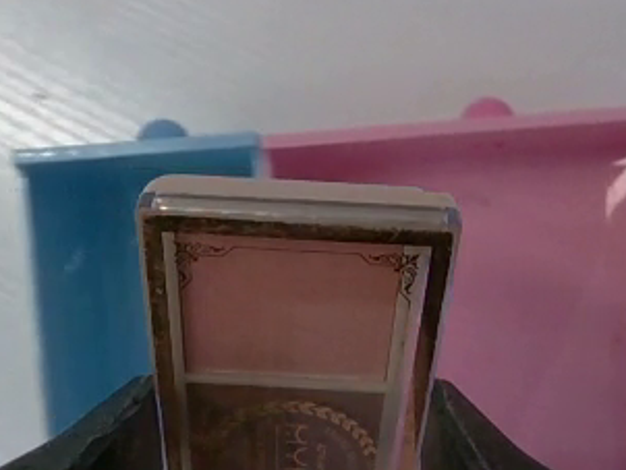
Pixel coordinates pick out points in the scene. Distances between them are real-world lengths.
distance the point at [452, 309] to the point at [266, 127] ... 100 mm
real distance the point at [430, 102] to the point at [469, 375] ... 106 mm
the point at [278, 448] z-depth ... 148 mm
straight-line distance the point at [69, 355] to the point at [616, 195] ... 207 mm
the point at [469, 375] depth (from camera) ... 311 mm
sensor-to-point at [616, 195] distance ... 309 mm
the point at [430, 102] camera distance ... 315 mm
